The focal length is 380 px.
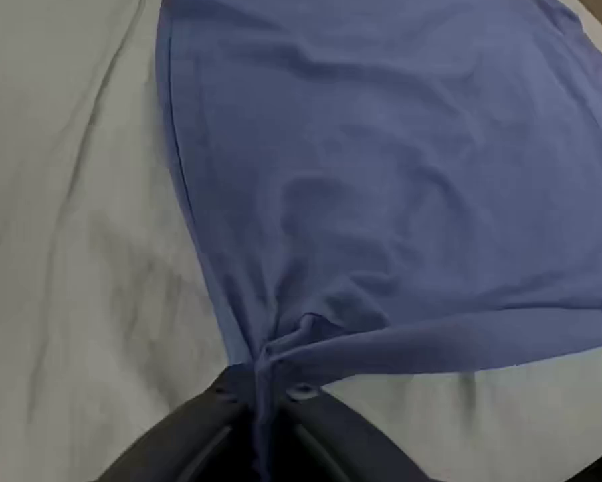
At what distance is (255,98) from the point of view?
0.231 metres

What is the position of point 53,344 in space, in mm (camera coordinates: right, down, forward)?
(-113, 51, 148)

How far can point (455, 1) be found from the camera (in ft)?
1.225

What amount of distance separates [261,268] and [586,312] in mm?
240

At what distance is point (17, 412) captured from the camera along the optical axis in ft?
0.431

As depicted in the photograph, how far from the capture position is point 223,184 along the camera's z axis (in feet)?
0.656

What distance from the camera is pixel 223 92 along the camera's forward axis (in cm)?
22.7

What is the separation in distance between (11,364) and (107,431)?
0.057 meters

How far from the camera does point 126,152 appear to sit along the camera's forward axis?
0.197m

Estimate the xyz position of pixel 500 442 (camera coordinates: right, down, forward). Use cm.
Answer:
(11.8, 11.8, 18.5)

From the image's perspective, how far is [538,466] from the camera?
18.4 cm

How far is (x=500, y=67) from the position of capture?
1.078 ft

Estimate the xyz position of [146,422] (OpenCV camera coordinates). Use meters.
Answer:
(-0.066, 0.082, 0.147)

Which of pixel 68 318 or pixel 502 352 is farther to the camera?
pixel 502 352

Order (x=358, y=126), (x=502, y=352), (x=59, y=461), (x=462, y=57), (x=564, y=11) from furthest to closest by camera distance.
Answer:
(x=564, y=11) → (x=462, y=57) → (x=358, y=126) → (x=502, y=352) → (x=59, y=461)

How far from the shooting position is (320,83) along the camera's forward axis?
249 mm

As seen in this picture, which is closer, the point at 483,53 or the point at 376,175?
the point at 376,175

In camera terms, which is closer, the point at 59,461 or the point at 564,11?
the point at 59,461

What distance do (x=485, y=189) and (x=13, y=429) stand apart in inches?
12.17

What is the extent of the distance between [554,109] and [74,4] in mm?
470

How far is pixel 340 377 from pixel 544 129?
0.294 metres

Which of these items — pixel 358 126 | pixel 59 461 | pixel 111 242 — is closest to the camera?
pixel 59 461

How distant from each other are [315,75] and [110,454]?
25.9 cm
